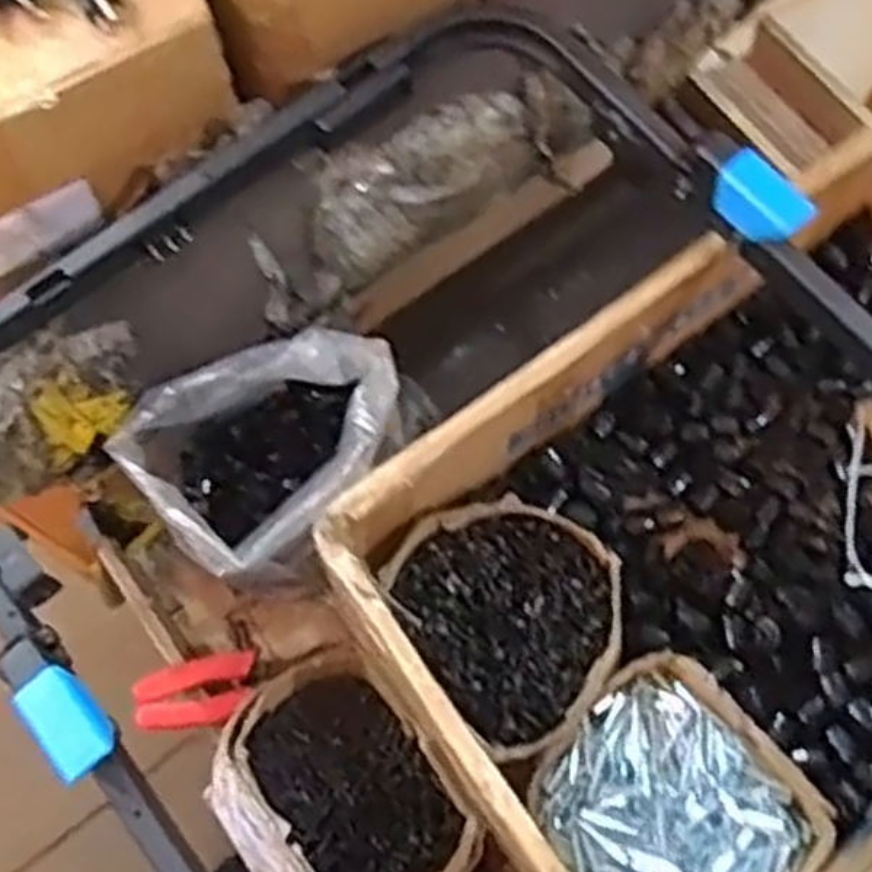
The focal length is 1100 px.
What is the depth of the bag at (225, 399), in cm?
73.8
